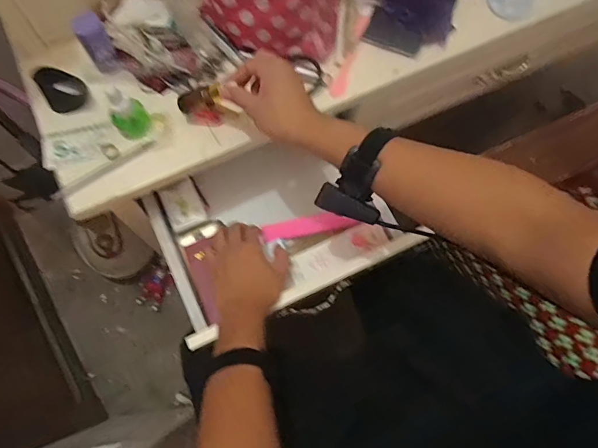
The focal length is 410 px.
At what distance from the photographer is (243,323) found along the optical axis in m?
0.46

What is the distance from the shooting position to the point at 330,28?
0.56 metres

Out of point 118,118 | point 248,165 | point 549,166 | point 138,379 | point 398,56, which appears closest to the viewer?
point 118,118

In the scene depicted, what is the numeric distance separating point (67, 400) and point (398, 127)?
100.9 centimetres

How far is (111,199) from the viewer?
493 mm

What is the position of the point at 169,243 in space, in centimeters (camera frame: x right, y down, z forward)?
(-18.5, 2.8, 57.7)

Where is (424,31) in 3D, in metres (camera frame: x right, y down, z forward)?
(0.172, -0.267, 0.585)

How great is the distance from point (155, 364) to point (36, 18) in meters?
0.91

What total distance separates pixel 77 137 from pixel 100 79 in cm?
8.7

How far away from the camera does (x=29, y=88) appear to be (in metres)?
0.52

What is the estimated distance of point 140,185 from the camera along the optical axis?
50.9 cm

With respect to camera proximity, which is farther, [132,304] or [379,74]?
[132,304]

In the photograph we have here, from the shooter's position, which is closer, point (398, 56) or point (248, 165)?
point (398, 56)

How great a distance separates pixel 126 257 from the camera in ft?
3.77

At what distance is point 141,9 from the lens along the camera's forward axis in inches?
21.11

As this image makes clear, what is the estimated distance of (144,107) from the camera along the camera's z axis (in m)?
0.54

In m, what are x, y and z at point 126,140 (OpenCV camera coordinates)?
(-0.221, -0.108, 0.515)

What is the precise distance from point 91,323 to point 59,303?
124mm

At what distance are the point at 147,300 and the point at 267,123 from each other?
88.9 centimetres

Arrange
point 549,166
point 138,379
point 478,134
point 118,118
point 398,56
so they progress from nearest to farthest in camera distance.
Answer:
1. point 118,118
2. point 398,56
3. point 549,166
4. point 138,379
5. point 478,134

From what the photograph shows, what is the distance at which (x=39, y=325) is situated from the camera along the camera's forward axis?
1036 mm

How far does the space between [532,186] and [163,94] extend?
0.45 metres

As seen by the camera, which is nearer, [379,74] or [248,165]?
[379,74]
